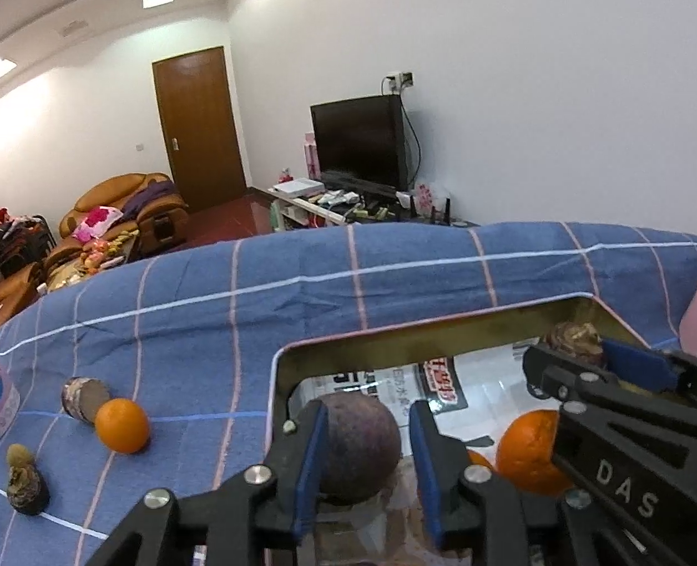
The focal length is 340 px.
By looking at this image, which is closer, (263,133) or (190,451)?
(190,451)

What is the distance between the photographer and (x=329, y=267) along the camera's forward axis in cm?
23.7

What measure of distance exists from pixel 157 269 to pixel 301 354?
17.1 centimetres

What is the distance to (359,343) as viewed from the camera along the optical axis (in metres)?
0.18

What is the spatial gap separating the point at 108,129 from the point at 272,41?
2223 millimetres

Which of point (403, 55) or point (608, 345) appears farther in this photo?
point (403, 55)

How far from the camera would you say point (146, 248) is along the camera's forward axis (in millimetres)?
2778

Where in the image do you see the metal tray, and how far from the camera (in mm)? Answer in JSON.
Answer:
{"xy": [433, 329], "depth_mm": 184}

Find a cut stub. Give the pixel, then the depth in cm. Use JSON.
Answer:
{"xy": [83, 398], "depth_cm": 18.1}

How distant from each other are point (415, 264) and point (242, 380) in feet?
0.46

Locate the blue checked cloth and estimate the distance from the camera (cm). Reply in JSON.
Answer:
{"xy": [211, 335], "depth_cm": 22.8}

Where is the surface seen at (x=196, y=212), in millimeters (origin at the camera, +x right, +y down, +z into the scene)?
(-1932, -946, 3988)

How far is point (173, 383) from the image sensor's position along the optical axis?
215 mm

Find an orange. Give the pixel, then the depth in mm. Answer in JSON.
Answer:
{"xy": [527, 459], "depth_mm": 110}

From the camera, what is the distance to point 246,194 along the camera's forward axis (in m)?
4.30

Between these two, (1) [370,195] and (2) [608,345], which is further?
(1) [370,195]

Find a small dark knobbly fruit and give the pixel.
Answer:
(25,482)

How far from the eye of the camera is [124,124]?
305.1 centimetres

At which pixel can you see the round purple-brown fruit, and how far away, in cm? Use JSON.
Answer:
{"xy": [358, 448], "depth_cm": 12.0}

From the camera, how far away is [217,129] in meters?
3.76

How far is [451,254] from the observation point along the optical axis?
23.0 cm

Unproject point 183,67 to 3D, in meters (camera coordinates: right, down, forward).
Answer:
(-2.004, -2.690, 3.174)

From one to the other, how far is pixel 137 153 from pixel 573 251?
4365mm
